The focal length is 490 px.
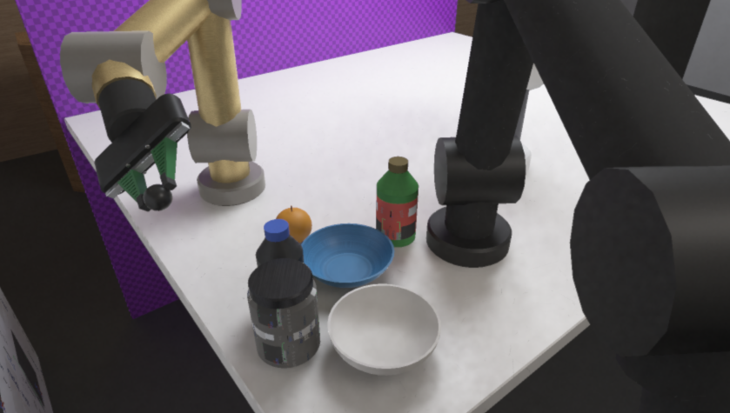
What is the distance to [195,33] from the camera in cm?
75.8

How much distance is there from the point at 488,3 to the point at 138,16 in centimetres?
46.8

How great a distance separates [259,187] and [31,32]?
69.6 centimetres

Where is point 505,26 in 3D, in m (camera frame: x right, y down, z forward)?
(0.150, -0.193, 0.525)

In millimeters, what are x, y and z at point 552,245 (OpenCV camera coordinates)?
(298, 62, 776)

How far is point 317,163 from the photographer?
101.0 centimetres

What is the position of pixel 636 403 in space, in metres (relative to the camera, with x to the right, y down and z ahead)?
(0.735, 0.533, 1.326)

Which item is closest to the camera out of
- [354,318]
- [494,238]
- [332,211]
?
[354,318]

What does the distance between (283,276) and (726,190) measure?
1.384 feet

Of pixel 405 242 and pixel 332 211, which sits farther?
pixel 332 211

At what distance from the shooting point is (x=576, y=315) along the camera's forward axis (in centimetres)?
64.9

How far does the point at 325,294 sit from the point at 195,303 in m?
0.179

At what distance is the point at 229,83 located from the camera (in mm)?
802

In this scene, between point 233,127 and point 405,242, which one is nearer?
point 405,242

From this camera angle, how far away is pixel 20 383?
3.443 feet

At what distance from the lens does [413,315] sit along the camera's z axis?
24.71 inches

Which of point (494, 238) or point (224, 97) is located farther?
point (224, 97)

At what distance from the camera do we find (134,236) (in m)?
1.471

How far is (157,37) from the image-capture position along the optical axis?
26.48 inches

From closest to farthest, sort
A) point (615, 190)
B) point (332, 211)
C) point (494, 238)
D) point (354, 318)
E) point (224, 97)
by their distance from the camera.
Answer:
1. point (615, 190)
2. point (354, 318)
3. point (494, 238)
4. point (224, 97)
5. point (332, 211)

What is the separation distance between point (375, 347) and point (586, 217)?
374 mm

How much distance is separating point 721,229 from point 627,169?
0.163 ft

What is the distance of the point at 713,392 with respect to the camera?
0.801ft
